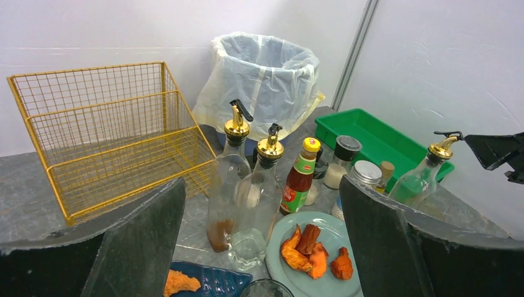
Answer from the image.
Toward which side of the frame must the blue ribbed dish @ column 224, row 283 be moved to get to the yellow bottle cap @ column 311, row 143? Say left or right.
Answer:
Right
Which is farther from the gripper's fingertips, the small bottle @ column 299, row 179 or the shiny gold cap @ column 270, row 148?
Answer:
The small bottle
For the shiny gold cap @ column 270, row 148 to reach the yellow bottle cap @ column 311, row 143, which depth direction relative to the camera is needed: farther or closer?
Answer:
Farther
